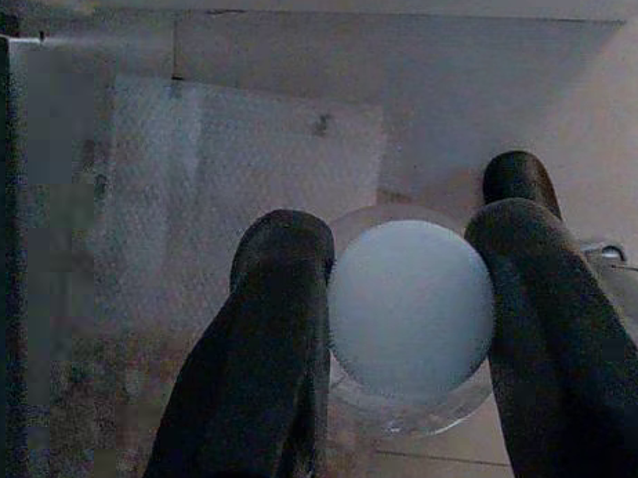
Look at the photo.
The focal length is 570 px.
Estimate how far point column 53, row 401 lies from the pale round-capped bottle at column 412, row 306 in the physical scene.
0.745 m
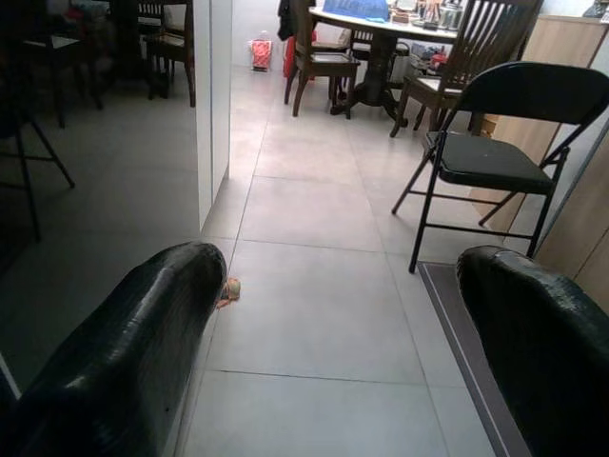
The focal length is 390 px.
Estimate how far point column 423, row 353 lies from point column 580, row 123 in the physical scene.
0.878 m
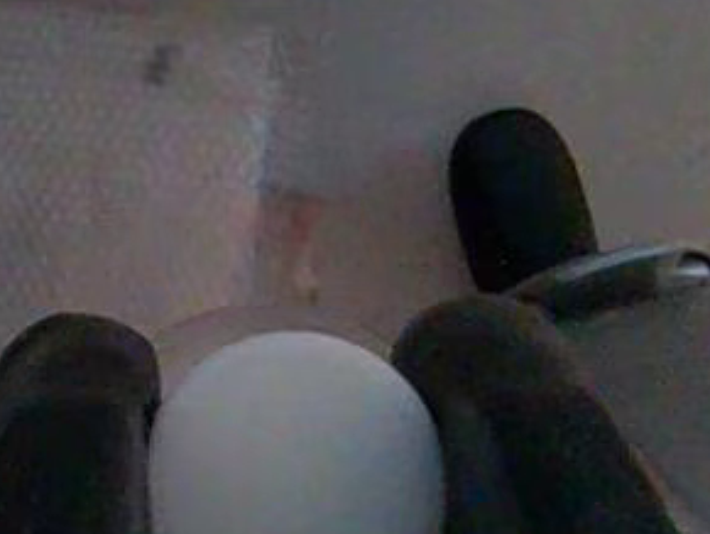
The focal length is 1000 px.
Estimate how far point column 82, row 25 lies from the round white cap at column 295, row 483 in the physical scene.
0.534 m
